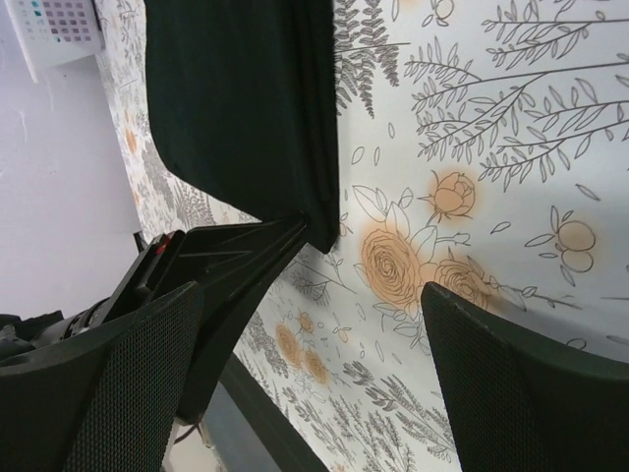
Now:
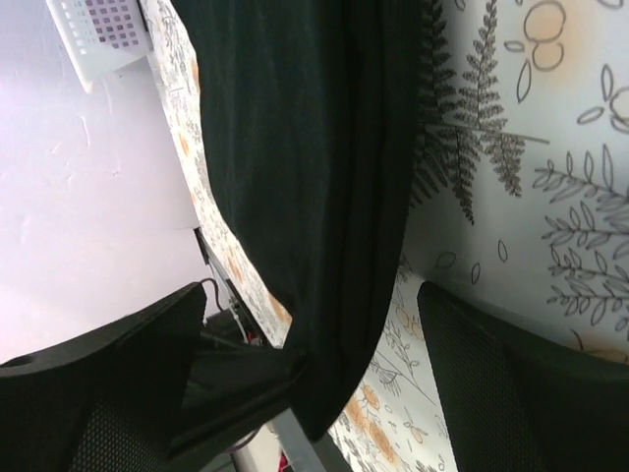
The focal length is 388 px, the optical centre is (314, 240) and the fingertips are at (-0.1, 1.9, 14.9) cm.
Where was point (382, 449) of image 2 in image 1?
[316, 375]
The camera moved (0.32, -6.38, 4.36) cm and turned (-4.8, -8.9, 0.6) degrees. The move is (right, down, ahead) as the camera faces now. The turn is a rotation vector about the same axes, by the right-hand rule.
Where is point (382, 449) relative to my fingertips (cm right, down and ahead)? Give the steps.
Same point in image 1: (316, 375)
Lens distortion: small
With the camera's turn undone = (316, 375) rotated by (4.8, 8.9, -0.6) degrees = (377, 341)
Disparity in y = 341 - 449 = -108 px
Pixels from centre = 341 - 240 = 101 px
Depth = (focal length * move down - pixels from centre * move ahead) / disparity = (388 * (-6.38) - 101 * 4.36) / (-108) = (-2475.44 - 440.36) / (-108) = -2915.8 / (-108) = 27.0 cm
Right of the camera: about 4.8 cm
Down from the camera: about 14.8 cm
Offset = (right, down, depth) - fingertips = (4.8, 14.8, 27.0) - (-0.1, 1.9, 14.9) = (4.9, 12.9, 12.1) cm
If I closed now, would that point be between the fingertips? no
